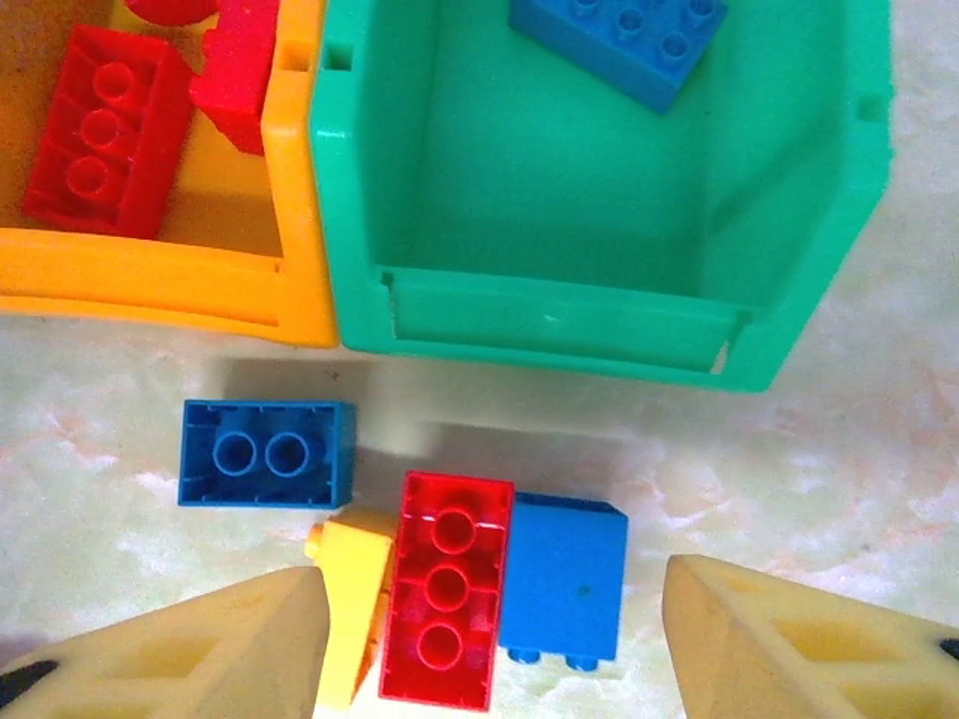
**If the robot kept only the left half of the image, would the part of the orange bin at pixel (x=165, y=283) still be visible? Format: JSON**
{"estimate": "yes"}

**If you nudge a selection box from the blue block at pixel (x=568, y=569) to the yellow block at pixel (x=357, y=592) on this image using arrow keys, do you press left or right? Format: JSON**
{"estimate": "left"}

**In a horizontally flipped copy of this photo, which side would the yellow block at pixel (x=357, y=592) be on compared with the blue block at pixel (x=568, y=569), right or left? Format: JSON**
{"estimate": "right"}

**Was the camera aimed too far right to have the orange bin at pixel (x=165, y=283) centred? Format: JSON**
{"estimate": "yes"}

